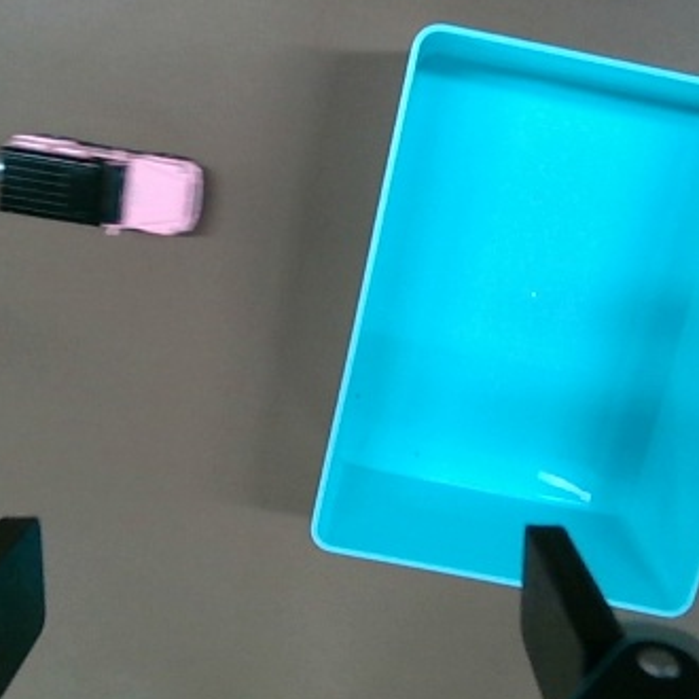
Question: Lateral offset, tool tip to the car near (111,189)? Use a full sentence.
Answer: The horizontal offset in the image from the tool tip to the car near (111,189) is 143 millimeters to the left.

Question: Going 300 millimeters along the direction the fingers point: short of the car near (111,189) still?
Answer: Yes

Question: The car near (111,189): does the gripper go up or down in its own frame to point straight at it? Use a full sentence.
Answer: To aim directly at the car near (111,189), the end effector must shift, in its own frame, up.

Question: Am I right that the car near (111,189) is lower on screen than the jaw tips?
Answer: No.

